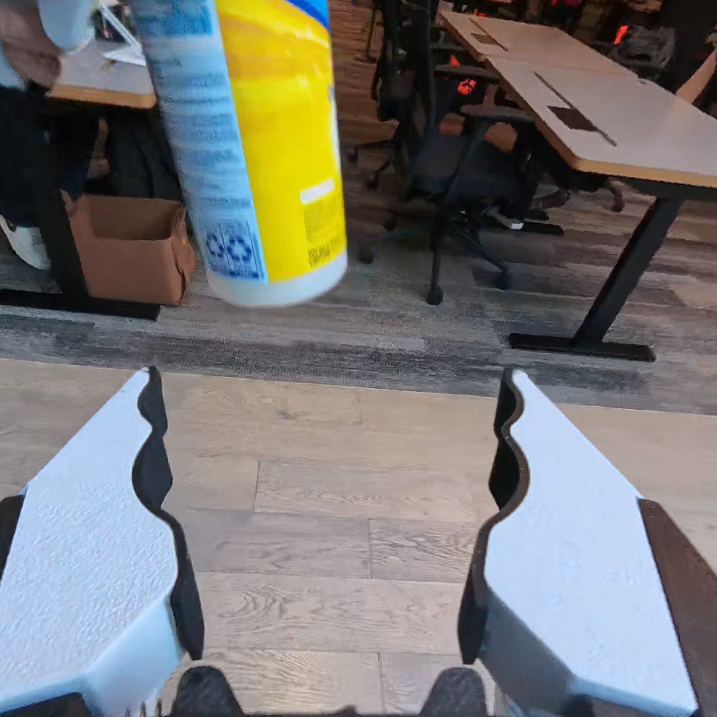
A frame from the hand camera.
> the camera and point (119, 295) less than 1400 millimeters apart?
no
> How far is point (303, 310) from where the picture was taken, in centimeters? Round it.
approximately 197 centimeters
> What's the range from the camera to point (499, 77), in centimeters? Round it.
approximately 219 centimeters
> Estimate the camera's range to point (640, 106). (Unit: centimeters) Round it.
approximately 206 centimeters
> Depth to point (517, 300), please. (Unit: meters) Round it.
approximately 2.27 meters
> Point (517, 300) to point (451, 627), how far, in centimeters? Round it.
approximately 153 centimeters
